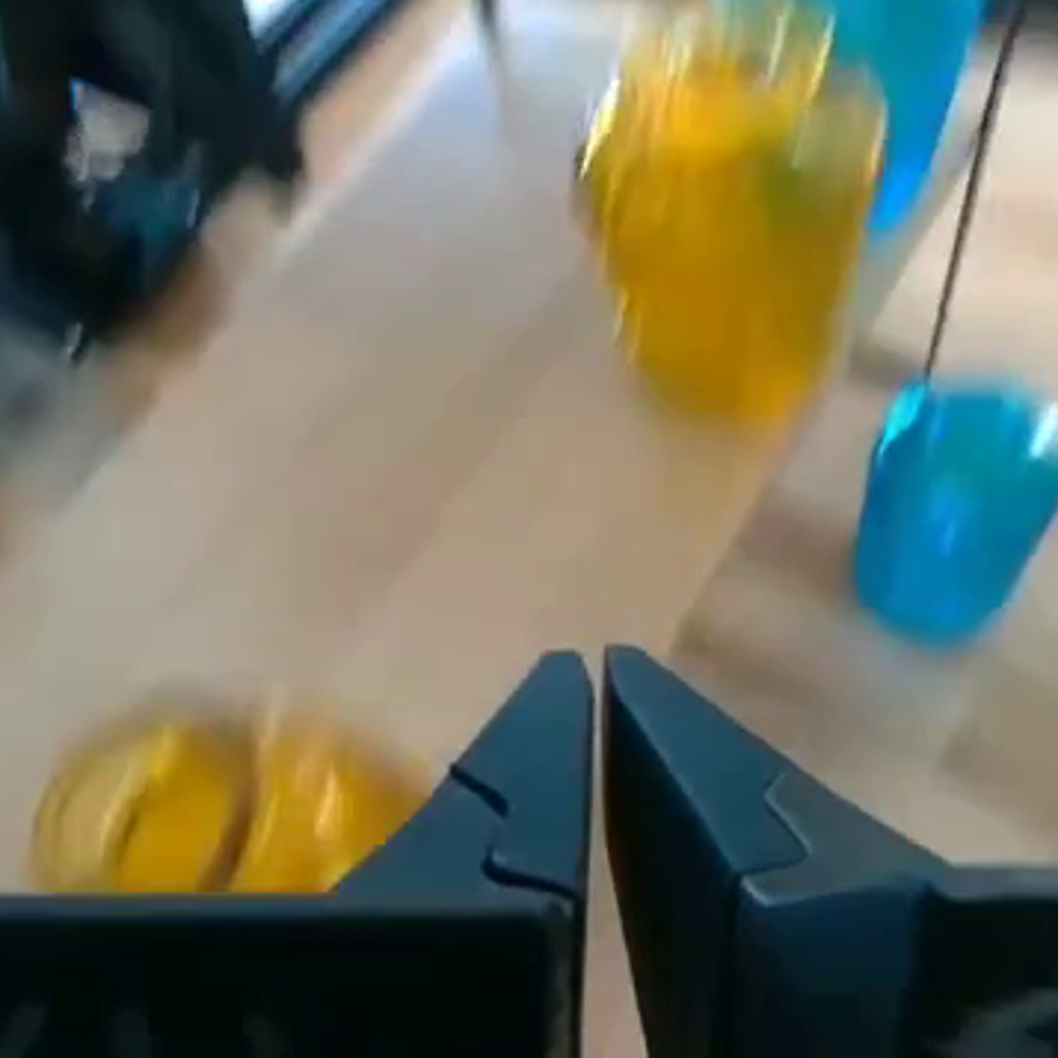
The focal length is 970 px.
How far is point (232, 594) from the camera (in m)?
0.291
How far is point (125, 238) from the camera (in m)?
0.568
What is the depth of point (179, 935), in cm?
3.5
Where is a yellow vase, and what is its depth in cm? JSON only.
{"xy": [733, 143], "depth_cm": 22.0}
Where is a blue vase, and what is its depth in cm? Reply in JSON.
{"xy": [970, 463], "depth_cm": 31.3}
